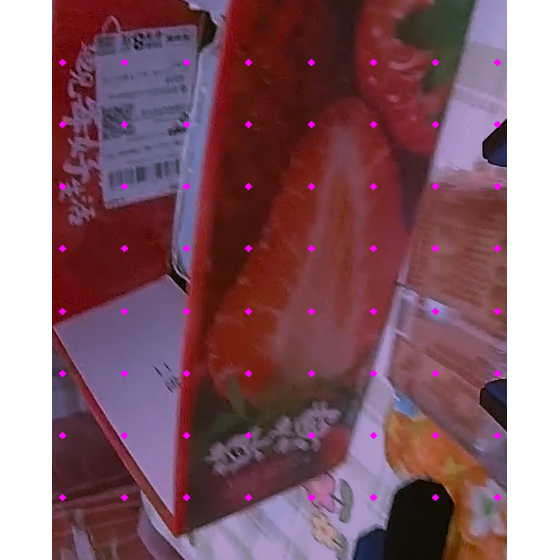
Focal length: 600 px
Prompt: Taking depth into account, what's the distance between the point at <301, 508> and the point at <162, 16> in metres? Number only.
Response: 0.381

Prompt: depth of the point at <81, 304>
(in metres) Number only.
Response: 0.483

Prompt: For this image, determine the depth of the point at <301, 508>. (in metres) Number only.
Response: 0.458

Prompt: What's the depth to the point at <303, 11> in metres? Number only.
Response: 0.206

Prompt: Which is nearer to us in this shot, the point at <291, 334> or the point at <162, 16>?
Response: point at <291, 334>

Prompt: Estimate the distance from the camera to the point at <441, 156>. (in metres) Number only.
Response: 0.292

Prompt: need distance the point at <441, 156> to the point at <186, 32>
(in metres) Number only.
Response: 0.226

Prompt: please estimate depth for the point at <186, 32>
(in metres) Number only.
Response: 0.414

